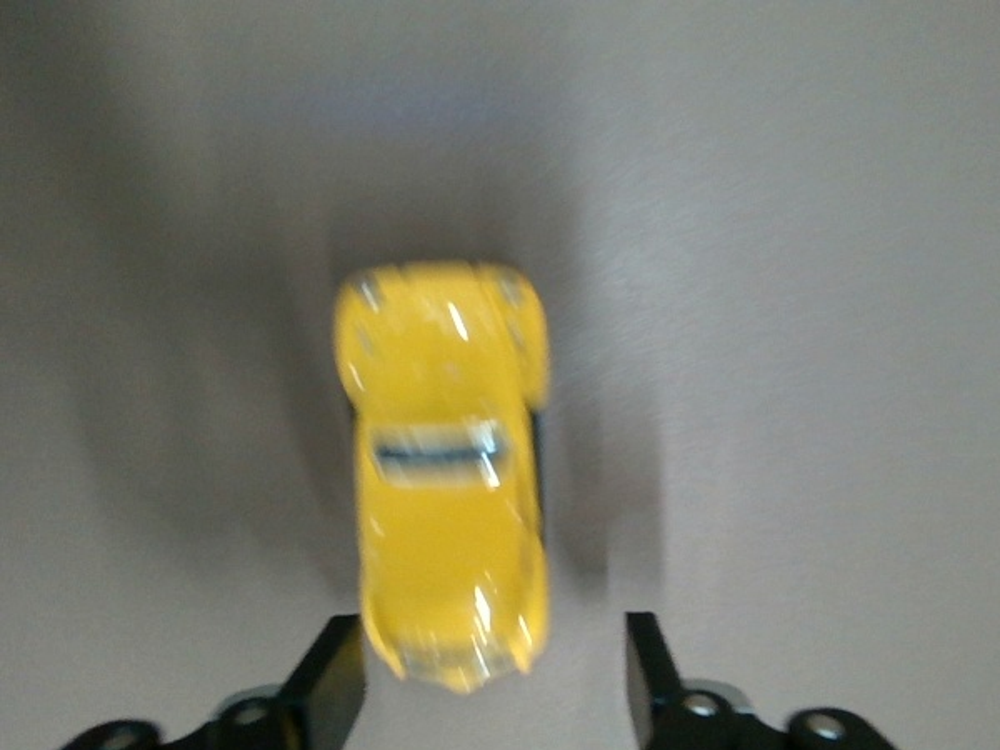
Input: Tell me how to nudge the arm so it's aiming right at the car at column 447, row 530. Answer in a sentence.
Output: Go 8 mm left and 36 mm up.
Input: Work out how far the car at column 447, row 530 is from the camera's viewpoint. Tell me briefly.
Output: Approximately 134 mm.
